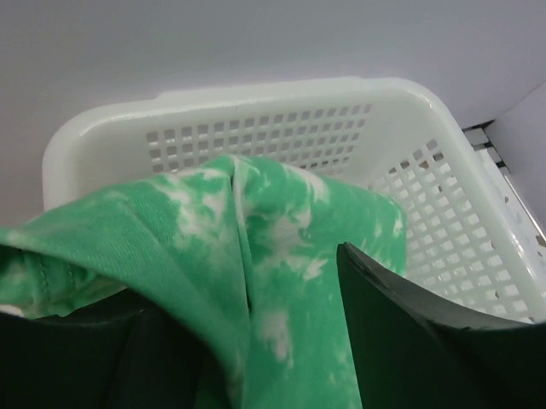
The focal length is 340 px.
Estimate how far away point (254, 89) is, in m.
0.20
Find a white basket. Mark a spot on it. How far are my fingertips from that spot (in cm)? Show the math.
Where the fingertips would meet: at (276, 250), depth ~ 14.9 cm
White basket: at (384, 135), depth ~ 27.4 cm
Forward = object depth - fingertip depth = 27.4 - 14.9 = 12.5 cm
Right of the fingertips ~ 8.7 cm
Down from the fingertips ~ -7.8 cm
Distance = sqrt(forward**2 + right**2 + down**2) = sqrt(12.5**2 + 8.7**2 + (-7.8)**2) = 17.1 cm
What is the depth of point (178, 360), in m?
0.09
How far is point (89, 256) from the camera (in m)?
0.08
